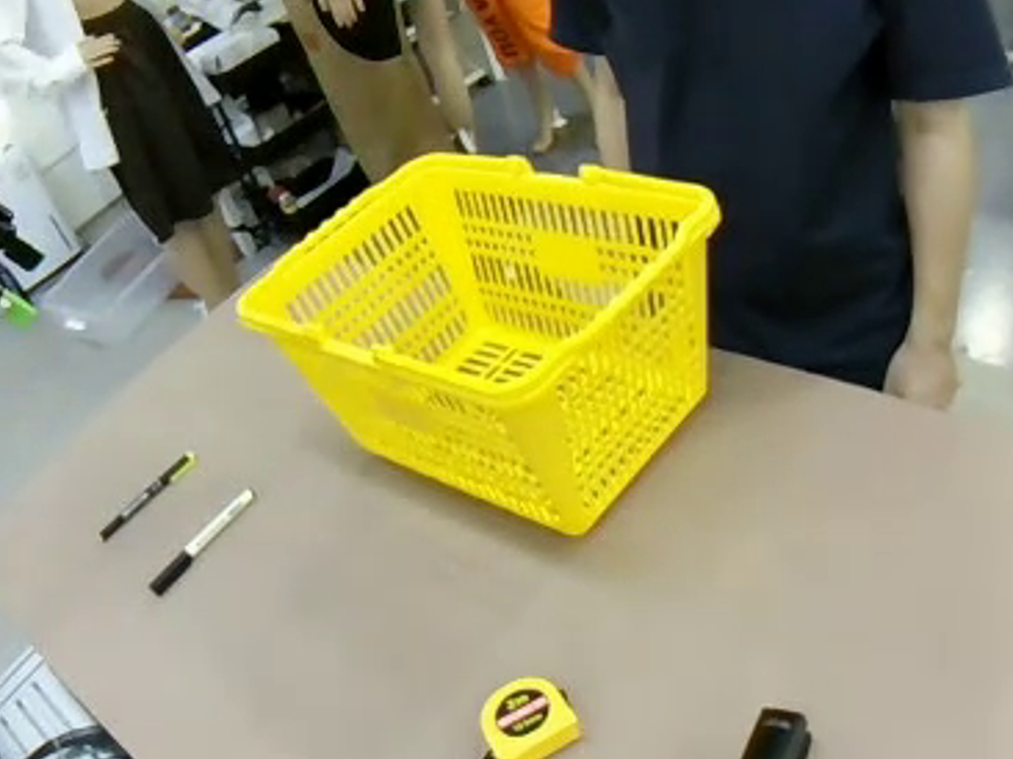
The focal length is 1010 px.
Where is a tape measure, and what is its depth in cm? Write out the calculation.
Pixel: (530, 721)
Endpoints: (485, 742), (570, 700)
Size in the image = √((570 - 485)² + (742 - 700)²) = 95 px
Actual size ≈ 6.3 cm
Depth = focal length · actual size / size in the image = 1010 · 6.3 / 95 = 67.0 cm
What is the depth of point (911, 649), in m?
0.641
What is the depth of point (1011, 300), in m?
2.205
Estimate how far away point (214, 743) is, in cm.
75.1
